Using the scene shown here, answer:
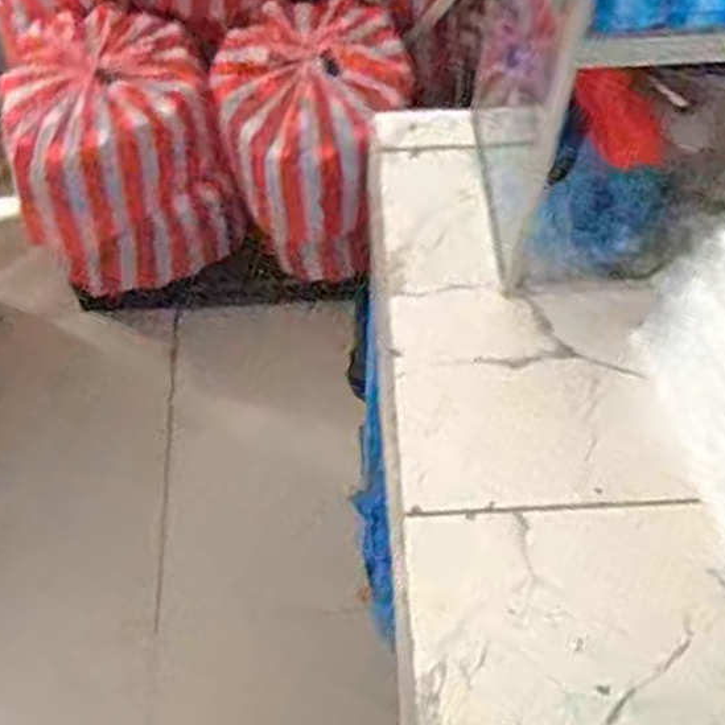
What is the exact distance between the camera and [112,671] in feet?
5.924

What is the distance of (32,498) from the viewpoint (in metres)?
1.734

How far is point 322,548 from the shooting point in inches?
66.77

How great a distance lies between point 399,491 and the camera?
81.4 cm

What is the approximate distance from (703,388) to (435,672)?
1.013ft

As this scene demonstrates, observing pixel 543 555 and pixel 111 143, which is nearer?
pixel 543 555

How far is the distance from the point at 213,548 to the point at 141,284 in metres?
0.503

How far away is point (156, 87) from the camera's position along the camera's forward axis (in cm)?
135.7

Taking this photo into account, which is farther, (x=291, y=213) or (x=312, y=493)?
(x=312, y=493)

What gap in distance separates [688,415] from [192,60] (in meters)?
0.984

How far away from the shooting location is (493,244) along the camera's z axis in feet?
3.018

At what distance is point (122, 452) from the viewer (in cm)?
177.0

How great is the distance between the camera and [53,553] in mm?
1769

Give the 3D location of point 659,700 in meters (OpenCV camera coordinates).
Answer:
(0.230, 0.261, 0.740)

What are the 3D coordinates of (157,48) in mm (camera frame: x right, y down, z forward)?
(-314, -482, 1442)

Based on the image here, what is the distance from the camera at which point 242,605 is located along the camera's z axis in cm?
172.4

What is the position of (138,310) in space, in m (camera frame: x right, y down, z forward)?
(-0.410, -0.095, 1.739)

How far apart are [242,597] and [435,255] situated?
994 millimetres

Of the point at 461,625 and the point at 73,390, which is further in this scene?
the point at 73,390

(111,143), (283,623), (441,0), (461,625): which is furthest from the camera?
(283,623)

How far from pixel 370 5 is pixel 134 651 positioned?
123.4 centimetres

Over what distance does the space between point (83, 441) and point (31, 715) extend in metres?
0.514

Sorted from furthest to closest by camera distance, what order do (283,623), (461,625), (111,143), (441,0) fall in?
(283,623) → (441,0) → (111,143) → (461,625)
